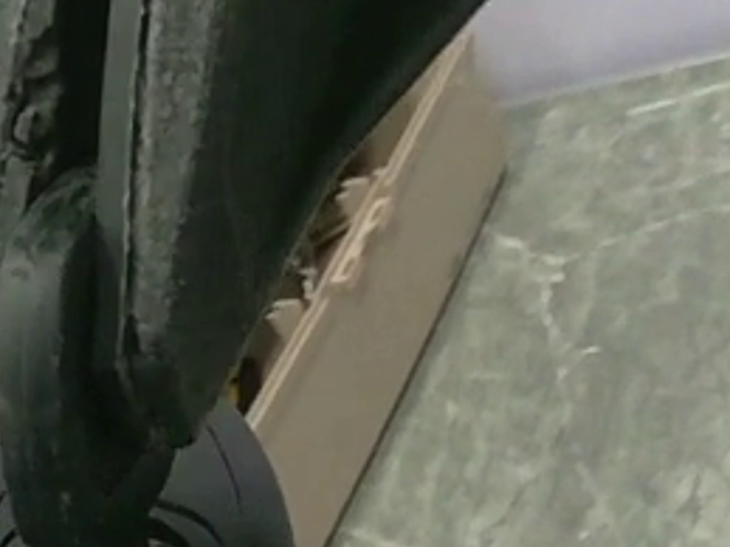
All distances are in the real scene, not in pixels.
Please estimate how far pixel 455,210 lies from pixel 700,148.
0.151 m
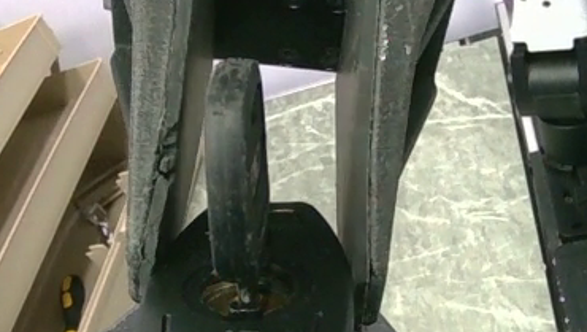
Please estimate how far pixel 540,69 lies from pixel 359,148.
0.479 m
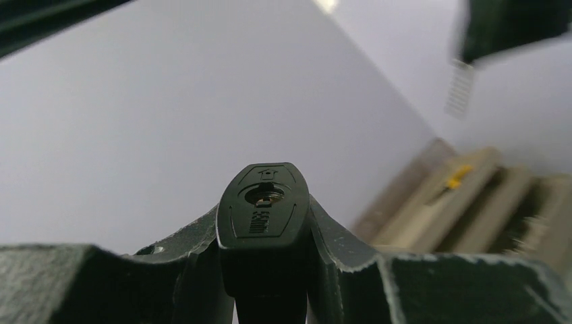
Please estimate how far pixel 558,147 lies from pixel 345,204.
0.577 m
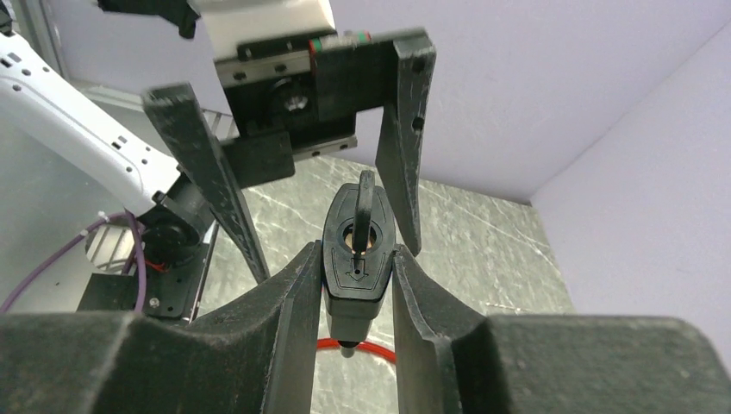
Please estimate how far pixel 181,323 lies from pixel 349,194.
0.418 m
